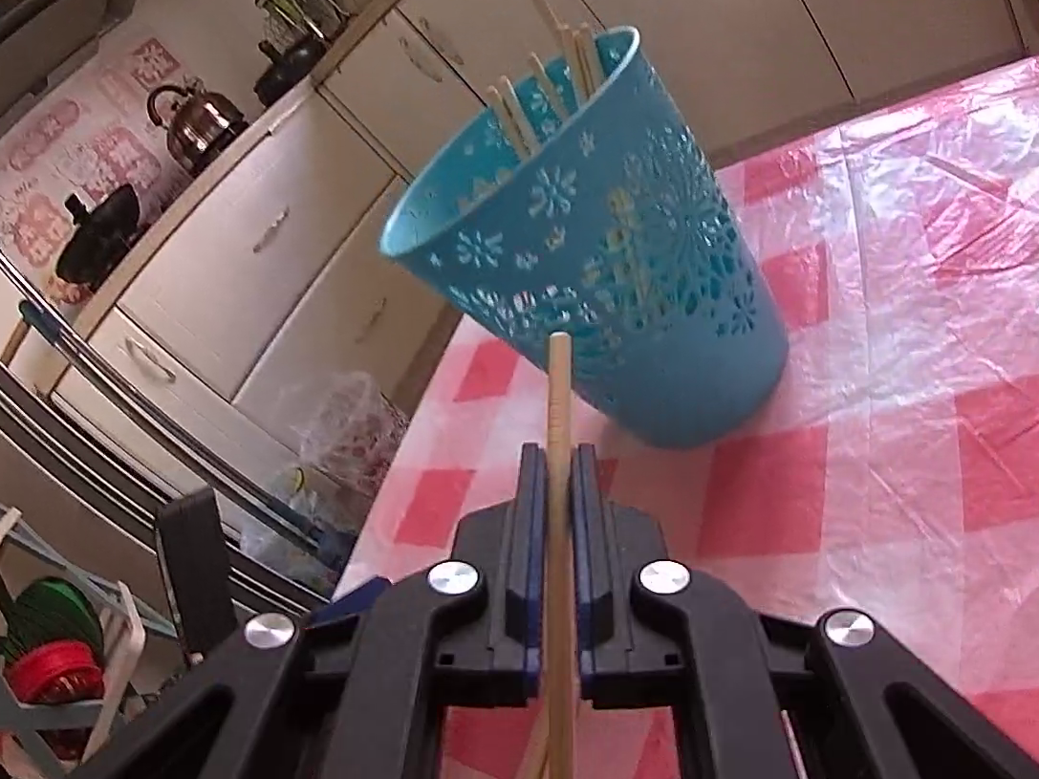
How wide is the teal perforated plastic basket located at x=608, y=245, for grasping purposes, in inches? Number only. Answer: 4.3
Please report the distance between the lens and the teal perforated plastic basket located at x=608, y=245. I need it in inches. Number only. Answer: 7.7
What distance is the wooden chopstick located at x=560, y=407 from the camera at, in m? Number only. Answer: 0.141
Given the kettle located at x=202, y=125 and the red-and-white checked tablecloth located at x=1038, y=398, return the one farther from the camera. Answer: kettle
